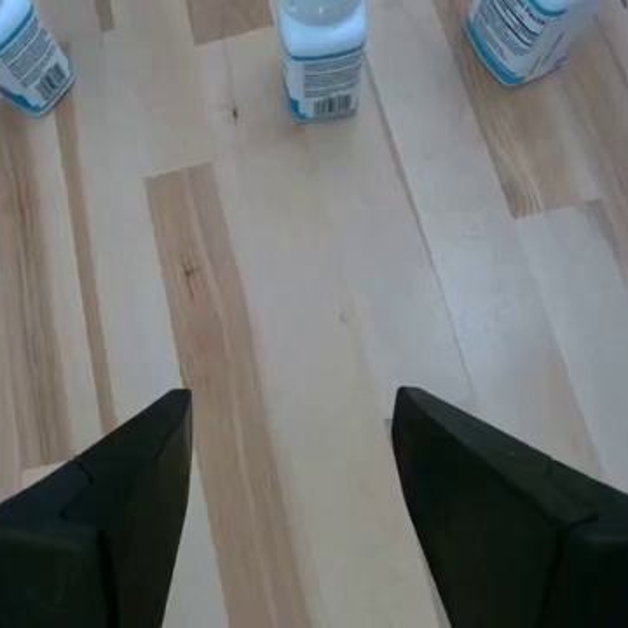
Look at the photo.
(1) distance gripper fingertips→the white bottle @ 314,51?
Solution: Around 19.5 cm, I'd say.
